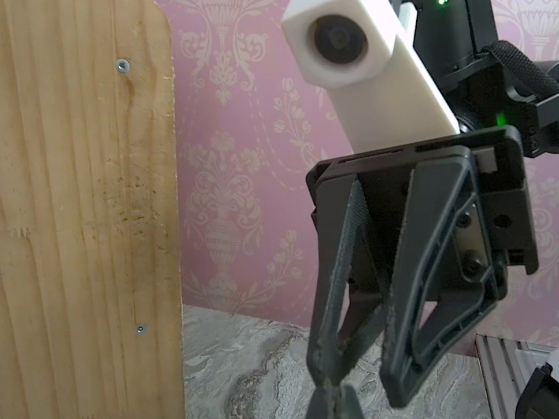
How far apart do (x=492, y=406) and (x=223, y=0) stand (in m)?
0.77

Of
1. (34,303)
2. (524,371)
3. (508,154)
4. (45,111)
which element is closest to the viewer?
(508,154)

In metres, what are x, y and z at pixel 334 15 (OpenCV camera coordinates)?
(0.020, -0.065, 0.134)

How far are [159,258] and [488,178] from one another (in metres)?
0.29

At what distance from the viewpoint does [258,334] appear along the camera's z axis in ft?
2.40

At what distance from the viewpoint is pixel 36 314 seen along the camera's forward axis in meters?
0.35

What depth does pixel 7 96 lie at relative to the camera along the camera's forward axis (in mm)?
306

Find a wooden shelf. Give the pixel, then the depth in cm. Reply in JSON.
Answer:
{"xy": [7, 203], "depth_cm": 32.6}

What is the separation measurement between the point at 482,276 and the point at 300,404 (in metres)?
0.49

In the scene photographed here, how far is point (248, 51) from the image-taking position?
0.73m

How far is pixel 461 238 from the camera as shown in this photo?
0.15m

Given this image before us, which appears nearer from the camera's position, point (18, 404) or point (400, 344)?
point (400, 344)

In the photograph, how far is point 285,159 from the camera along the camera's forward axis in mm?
757

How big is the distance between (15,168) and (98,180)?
5.4 centimetres

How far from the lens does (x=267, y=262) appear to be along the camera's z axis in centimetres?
82.7

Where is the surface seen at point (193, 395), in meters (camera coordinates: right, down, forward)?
(-0.116, 0.247, 0.601)

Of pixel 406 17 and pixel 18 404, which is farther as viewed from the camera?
pixel 18 404

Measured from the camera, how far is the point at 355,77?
0.15 m
